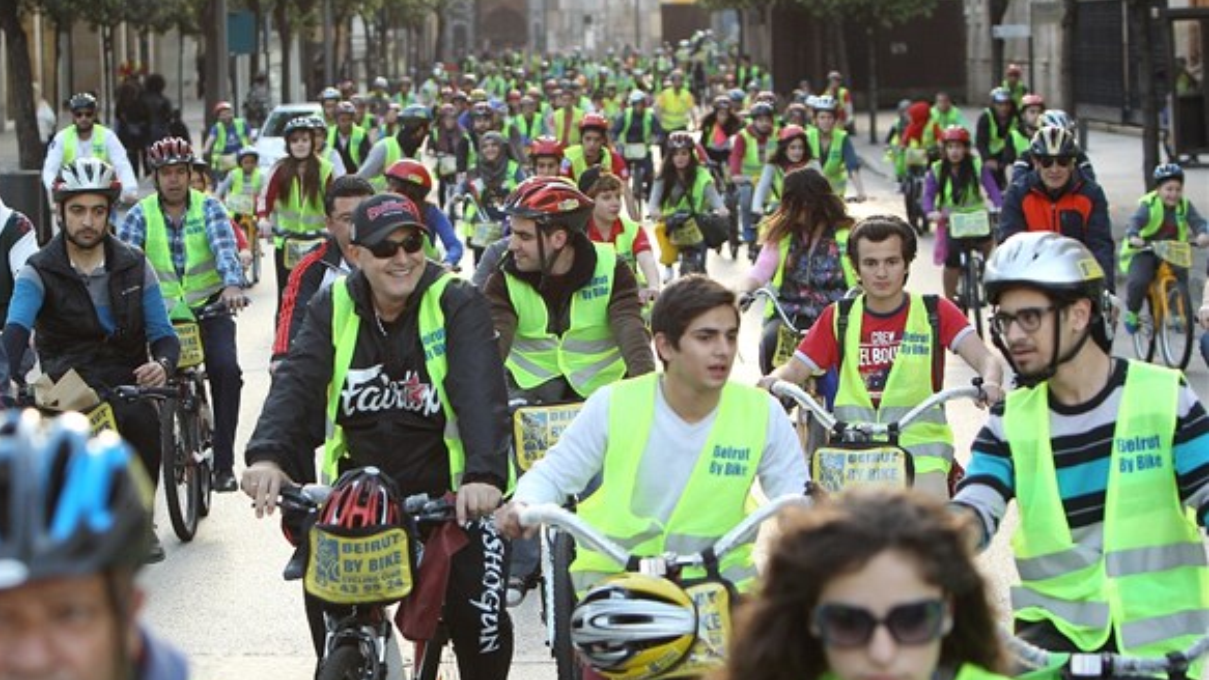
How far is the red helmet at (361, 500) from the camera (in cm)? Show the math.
Edges: (316, 518), (405, 518)
Physical span ≈ 20.4 cm
Span in pixels = 405 − 316 = 89 px
Focal length ≈ 5020 px
Distance = focal length × physical span ÷ span in pixels = 5020 × 20.4 ÷ 89 = 1150.7 cm
